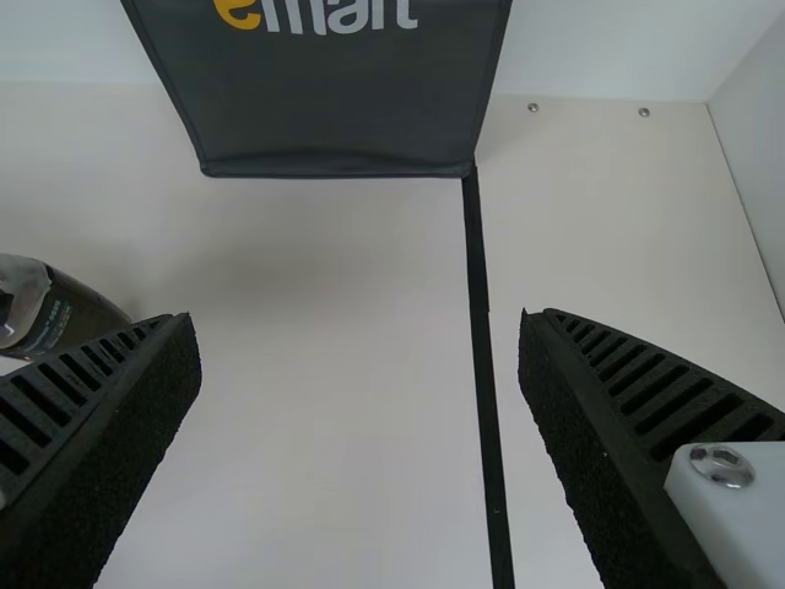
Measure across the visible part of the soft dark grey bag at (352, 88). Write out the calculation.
Physical size ≈ 28.9 cm
Endpoints: (167, 88), (490, 88)
Size in the image = 490 - 167 = 323 px
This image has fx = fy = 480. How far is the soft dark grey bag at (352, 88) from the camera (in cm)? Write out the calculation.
Depth = focal length * physical size / size in the image = 480 * 28.9 / 323 = 42.9 cm
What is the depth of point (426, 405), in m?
0.431
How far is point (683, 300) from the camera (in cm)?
48.8
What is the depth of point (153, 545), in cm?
37.4
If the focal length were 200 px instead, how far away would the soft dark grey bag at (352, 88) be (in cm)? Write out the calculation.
Depth = focal length * physical size / size in the image = 200 * 28.9 / 323 = 17.9 cm
